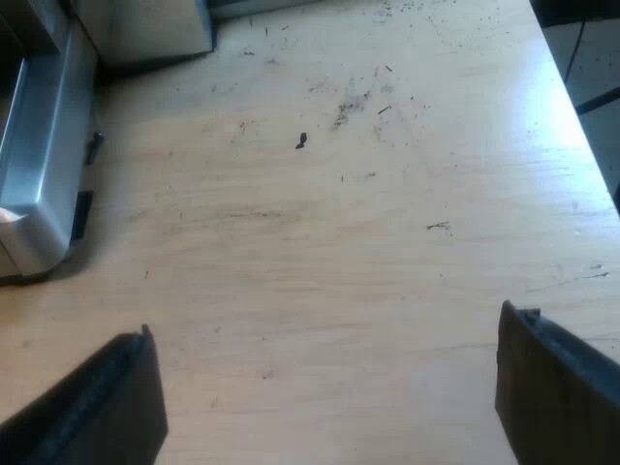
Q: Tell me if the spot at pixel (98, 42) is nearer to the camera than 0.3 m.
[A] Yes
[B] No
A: [B] No
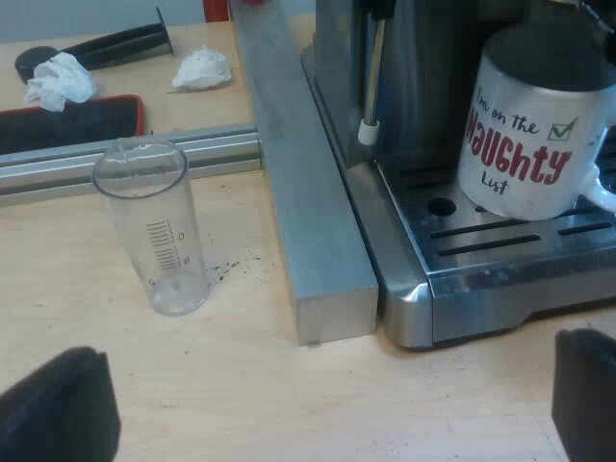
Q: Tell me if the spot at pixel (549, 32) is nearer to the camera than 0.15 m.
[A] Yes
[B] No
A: [B] No
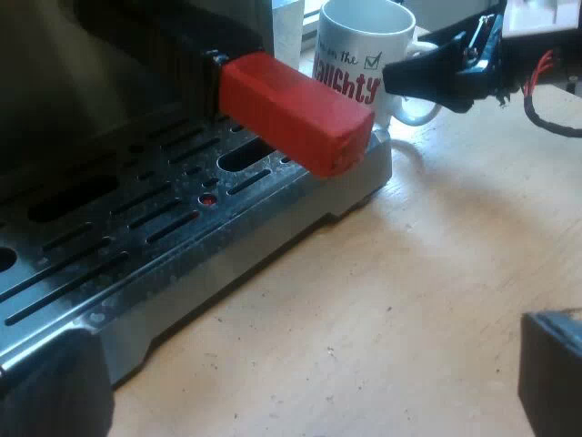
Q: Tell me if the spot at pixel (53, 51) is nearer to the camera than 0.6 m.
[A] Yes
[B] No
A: [A] Yes
